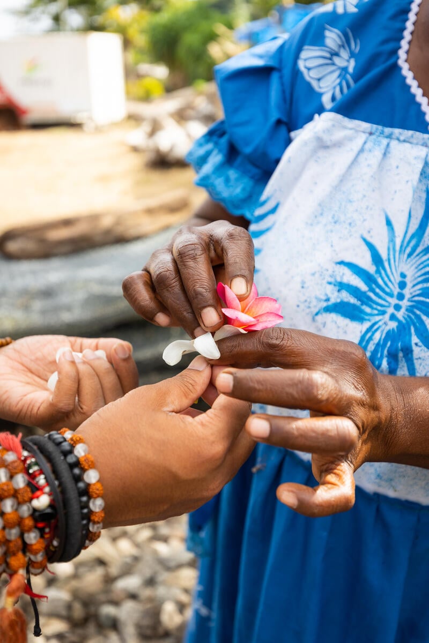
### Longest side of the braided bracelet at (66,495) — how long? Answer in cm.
6.9 centimeters

